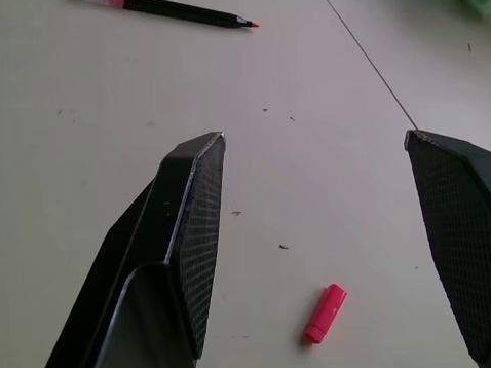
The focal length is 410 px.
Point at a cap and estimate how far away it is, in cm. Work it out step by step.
Location: (324, 313)
Endpoints: (310, 343), (339, 286)
Size in the image = √((339 - 310)² + (343 - 286)²) = 64 px
Physical size ≈ 3.2 cm
Depth = focal length · physical size / size in the image = 410 · 3.2 / 64 = 20.5 cm
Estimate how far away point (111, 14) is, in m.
0.301
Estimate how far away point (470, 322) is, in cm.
7.1
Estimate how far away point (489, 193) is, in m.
0.067
